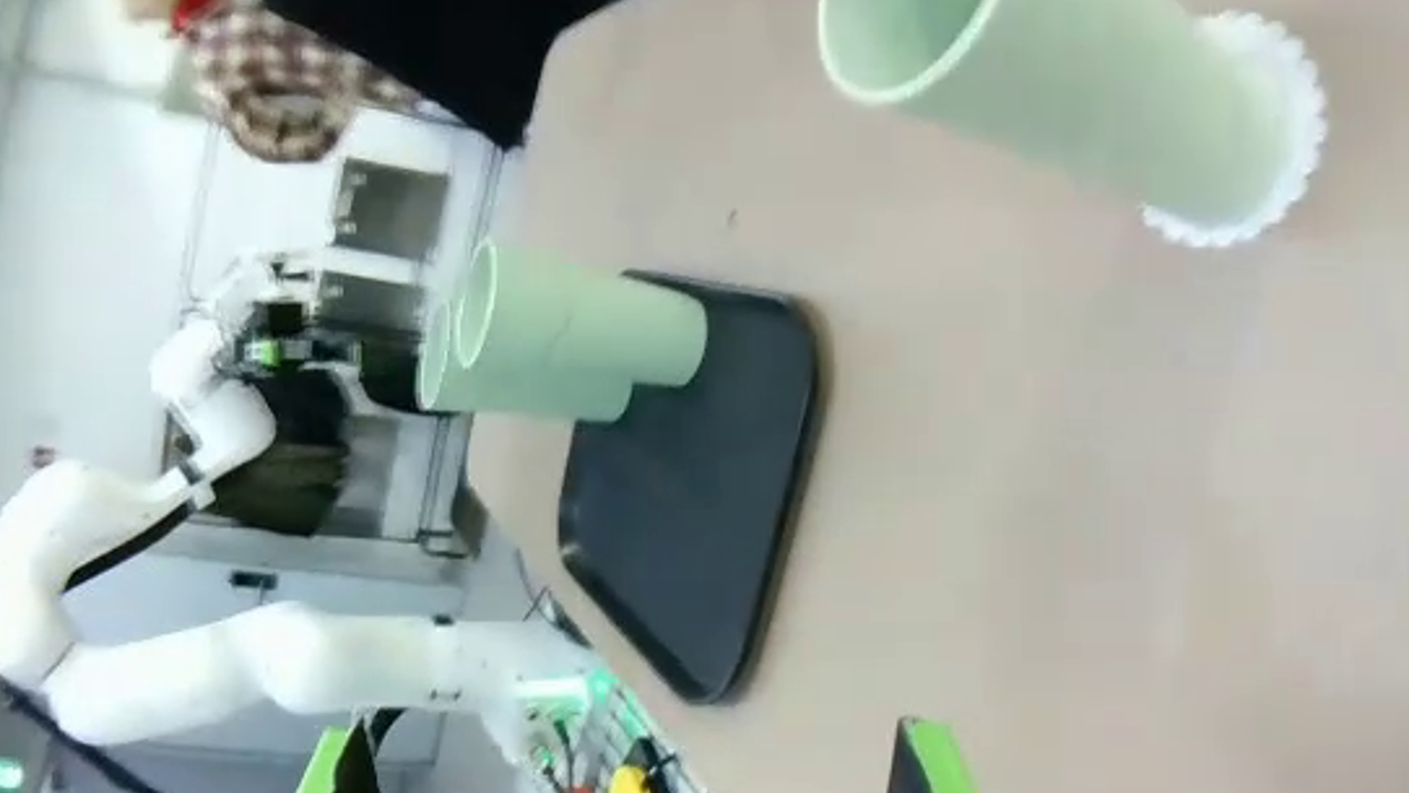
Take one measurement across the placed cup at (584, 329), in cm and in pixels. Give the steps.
True size ~ 17.4 cm
Opposite edges: (458, 299), (701, 357)
Size in the image = sqrt((701 - 458)**2 + (357 - 299)**2) = 250 px
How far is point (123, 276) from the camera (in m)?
3.846
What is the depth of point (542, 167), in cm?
107.6
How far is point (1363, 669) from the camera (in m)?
0.221
